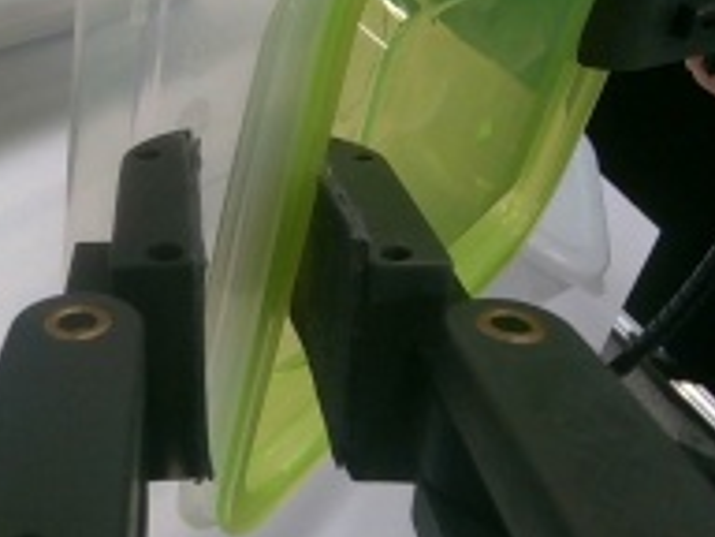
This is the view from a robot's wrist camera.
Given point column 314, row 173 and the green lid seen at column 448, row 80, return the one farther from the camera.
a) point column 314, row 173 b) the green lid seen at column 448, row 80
b) the green lid seen at column 448, row 80
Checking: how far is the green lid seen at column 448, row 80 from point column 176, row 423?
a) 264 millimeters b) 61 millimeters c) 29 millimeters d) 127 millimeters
d) 127 millimeters
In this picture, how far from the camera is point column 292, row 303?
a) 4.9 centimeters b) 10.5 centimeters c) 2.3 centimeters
b) 10.5 centimeters
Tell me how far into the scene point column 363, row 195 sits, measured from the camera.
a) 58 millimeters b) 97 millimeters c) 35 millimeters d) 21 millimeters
b) 97 millimeters
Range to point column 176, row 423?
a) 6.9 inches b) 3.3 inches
b) 3.3 inches
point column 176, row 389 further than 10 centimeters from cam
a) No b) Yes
a) No
